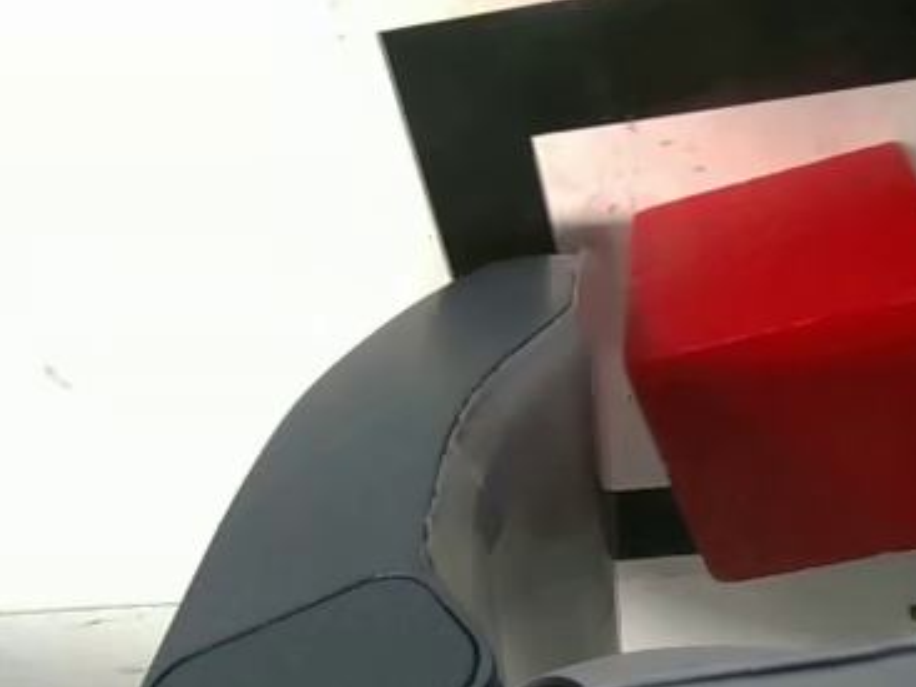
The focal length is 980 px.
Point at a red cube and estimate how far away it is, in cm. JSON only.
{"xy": [804, 348], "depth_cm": 11.2}
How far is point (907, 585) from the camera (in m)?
0.189
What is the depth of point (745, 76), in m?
0.133
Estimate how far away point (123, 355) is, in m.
0.169
